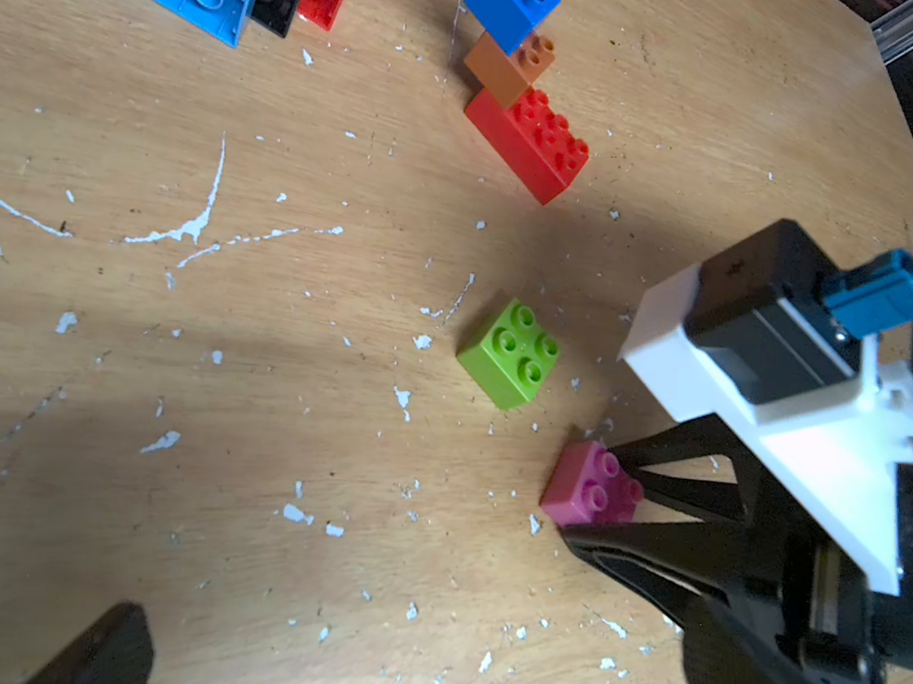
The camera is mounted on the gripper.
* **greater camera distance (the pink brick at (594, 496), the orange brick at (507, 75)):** The orange brick.
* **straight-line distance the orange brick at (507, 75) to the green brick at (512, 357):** 13 cm.
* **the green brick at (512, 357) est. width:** 4 cm.
